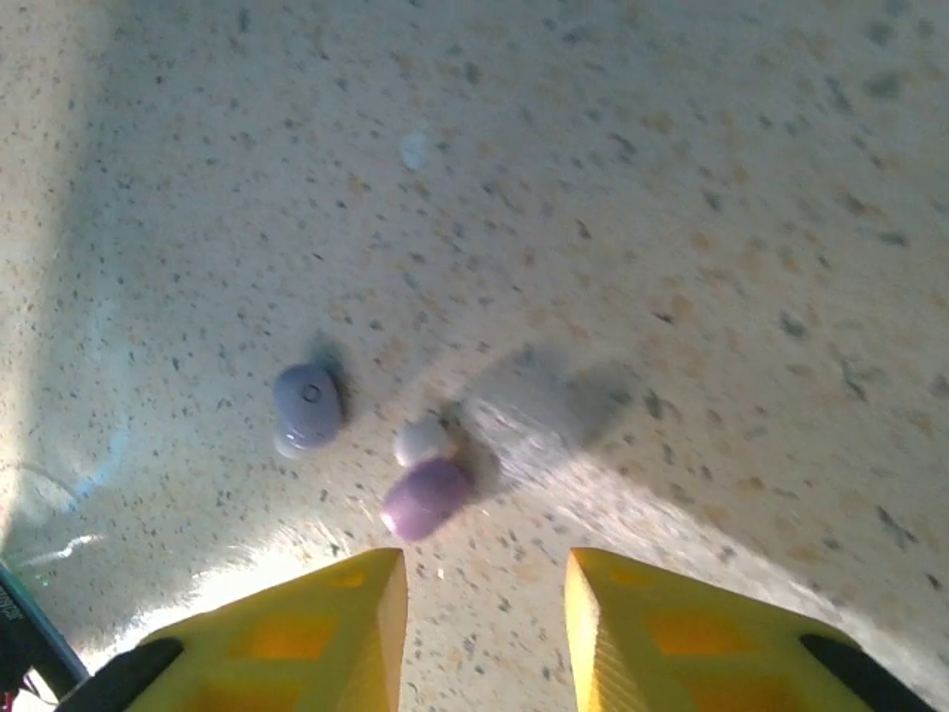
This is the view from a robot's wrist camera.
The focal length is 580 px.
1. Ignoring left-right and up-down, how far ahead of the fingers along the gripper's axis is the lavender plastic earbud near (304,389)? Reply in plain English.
It's 5.5 centimetres.
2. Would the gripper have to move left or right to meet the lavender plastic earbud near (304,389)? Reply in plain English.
Going by the photo, left.
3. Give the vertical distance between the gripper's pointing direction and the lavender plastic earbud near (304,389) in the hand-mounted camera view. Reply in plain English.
I'd say 0.4 centimetres up.
